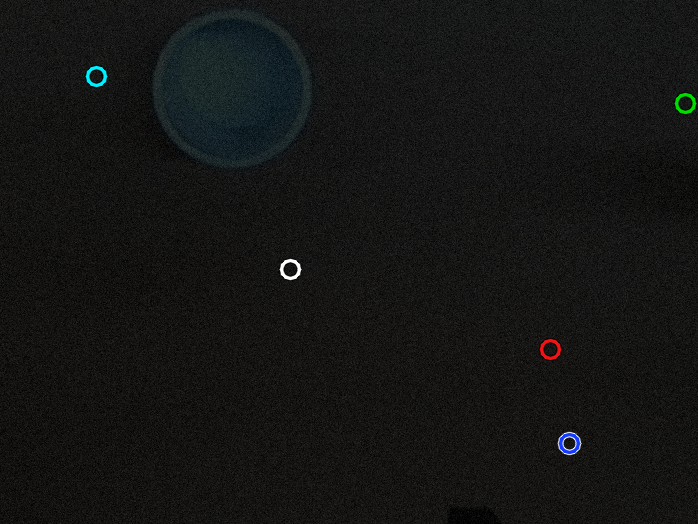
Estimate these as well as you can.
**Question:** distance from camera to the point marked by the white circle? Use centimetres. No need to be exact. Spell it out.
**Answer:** sixty-three centimetres

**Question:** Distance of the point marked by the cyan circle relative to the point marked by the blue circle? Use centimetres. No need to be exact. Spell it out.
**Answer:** forty-three centimetres

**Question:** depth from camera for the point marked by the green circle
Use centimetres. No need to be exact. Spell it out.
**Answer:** sixty-one centimetres

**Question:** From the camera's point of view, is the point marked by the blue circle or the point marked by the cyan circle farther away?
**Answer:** the point marked by the blue circle

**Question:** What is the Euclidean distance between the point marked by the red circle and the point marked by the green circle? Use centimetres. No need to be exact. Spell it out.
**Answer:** nineteen centimetres

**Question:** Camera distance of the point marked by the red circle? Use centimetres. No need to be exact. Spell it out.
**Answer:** sixty-six centimetres

